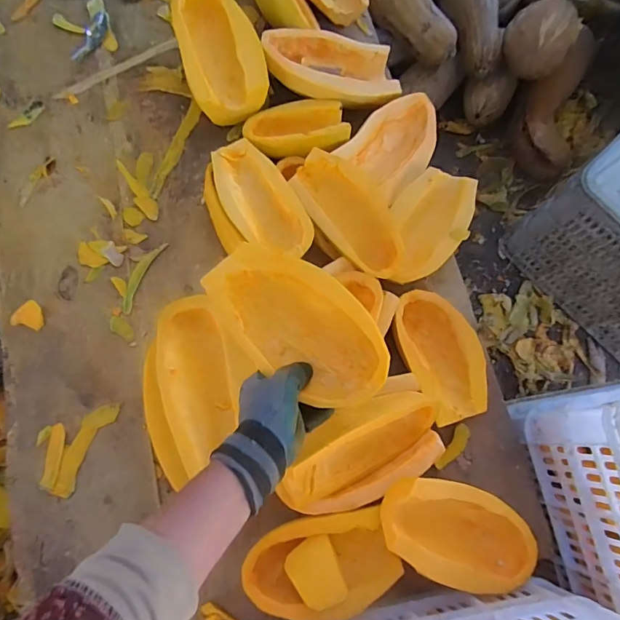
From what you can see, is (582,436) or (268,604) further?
(582,436)

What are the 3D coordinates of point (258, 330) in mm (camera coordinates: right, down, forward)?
(-58, 23, 473)

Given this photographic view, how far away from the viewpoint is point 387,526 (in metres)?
0.515

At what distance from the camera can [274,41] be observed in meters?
0.717

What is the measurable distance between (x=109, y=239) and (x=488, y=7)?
3.254ft

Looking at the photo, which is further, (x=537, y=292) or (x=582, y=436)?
(x=537, y=292)

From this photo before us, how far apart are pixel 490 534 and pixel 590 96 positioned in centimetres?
113.1

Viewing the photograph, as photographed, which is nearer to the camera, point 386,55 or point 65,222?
point 65,222

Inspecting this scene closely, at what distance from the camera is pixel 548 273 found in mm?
1083

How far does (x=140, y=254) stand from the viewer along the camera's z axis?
2.143 ft

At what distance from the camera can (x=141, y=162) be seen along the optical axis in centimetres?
69.4

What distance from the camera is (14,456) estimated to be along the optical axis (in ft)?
1.803

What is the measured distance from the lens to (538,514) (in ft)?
2.059

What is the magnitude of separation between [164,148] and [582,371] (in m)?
1.019

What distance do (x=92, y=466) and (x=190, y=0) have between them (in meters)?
0.727

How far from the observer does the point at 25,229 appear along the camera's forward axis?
62.8 centimetres

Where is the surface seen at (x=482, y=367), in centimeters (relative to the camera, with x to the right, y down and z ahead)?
(23.8, 8.3, 64.3)

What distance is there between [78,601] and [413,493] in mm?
395

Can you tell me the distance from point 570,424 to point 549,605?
21.0 cm

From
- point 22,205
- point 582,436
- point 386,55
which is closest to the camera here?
point 582,436

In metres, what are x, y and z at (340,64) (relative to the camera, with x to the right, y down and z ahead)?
(0.047, -0.410, 0.768)

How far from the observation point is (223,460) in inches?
13.84

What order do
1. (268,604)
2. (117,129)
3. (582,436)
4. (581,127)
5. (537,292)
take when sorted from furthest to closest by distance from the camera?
(581,127), (537,292), (117,129), (582,436), (268,604)
